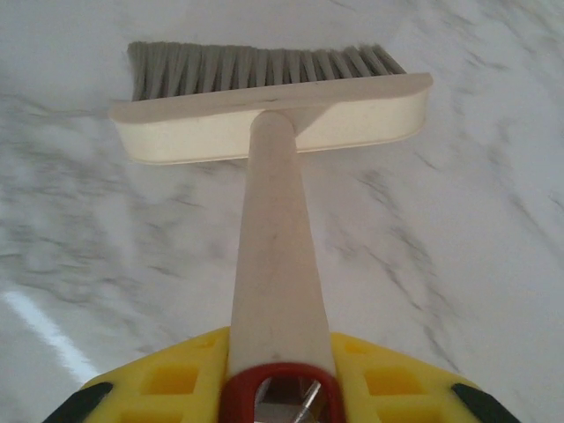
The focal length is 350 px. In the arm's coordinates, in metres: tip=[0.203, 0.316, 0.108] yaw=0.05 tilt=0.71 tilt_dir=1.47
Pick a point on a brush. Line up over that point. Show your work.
Brush: pixel (273, 115)
Where the gripper would land: (284, 348)
Error right in the picture ≈ 0.000 m
Error up in the picture ≈ 0.093 m
Picture right, in the arm's axes = (cos(yaw), sin(yaw)) = (cos(0.05), sin(0.05)) = (0.999, 0.050)
Picture up, in the arm's axes = (-sin(yaw), cos(yaw)) = (-0.050, 0.999)
Move = error right × picture right + error up × picture up = 0.000 × (0.999, 0.050) + 0.093 × (-0.050, 0.999) = (-0.005, 0.093) m
New position = tip + move = (0.203, 0.316) + (-0.005, 0.093) = (0.198, 0.409) m
Length of the move = √((-0.005)² + 0.093²) = 0.093 m
Lined up before moving (within 0.02 m)? 0.093 ≥ 0.02, so no
